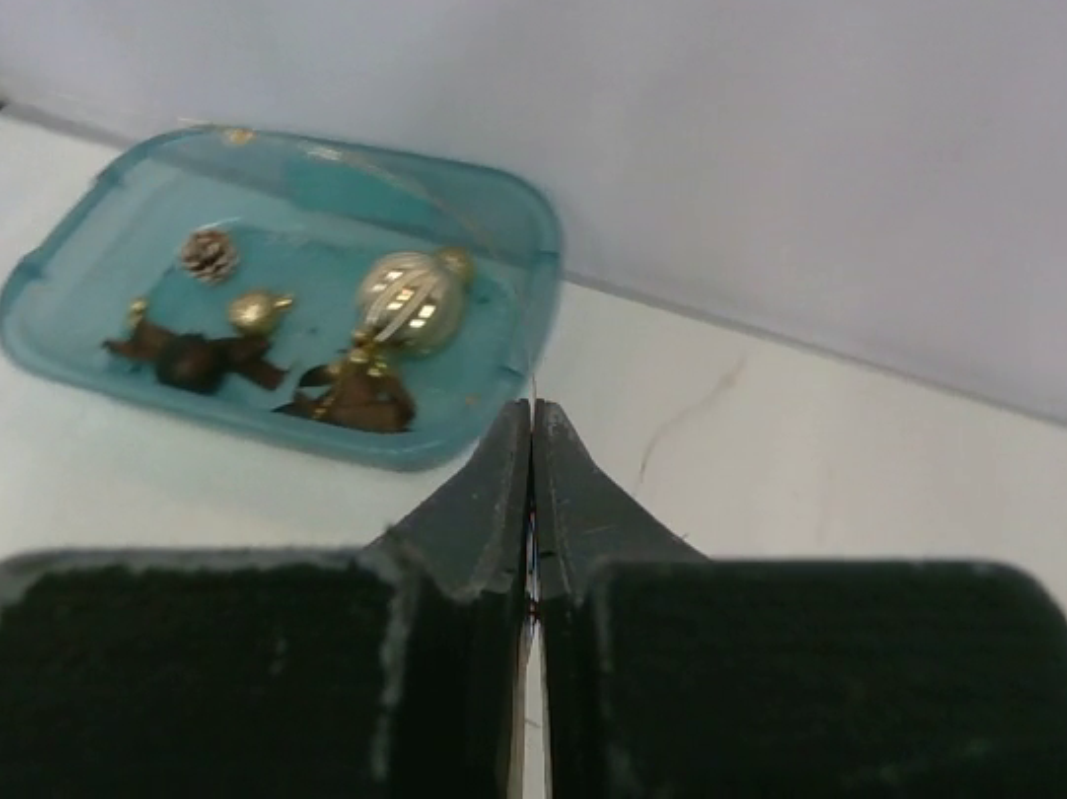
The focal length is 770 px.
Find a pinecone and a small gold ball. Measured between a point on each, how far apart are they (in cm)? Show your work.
Pinecone: at (210, 257), depth ≈ 60.6 cm
Small gold ball: at (255, 314), depth ≈ 57.7 cm
Offset across the image ≈ 6.5 cm
Depth offset = 60.6 − 57.7 = 2.9 cm
Distance = √(offset across the image² + depth offset²) = √(6.5² + 2.9²) = 7.1 cm
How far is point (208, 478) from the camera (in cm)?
52.3
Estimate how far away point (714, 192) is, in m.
0.523
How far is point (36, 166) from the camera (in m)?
0.728
